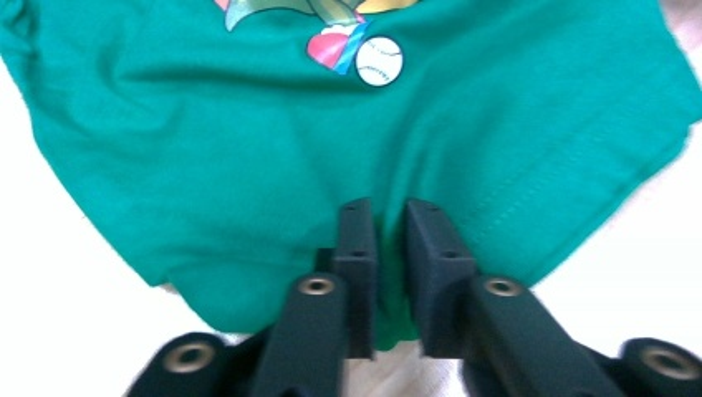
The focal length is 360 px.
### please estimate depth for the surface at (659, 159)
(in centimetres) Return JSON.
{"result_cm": 9.9}

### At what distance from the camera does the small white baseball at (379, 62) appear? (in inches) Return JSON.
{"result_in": 5.1}

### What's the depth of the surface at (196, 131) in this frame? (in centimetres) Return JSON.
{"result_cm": 12.7}

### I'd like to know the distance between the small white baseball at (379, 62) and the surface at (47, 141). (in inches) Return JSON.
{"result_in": 4.7}

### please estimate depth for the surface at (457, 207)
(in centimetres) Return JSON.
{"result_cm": 10.1}

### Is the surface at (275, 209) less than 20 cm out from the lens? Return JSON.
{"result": true}

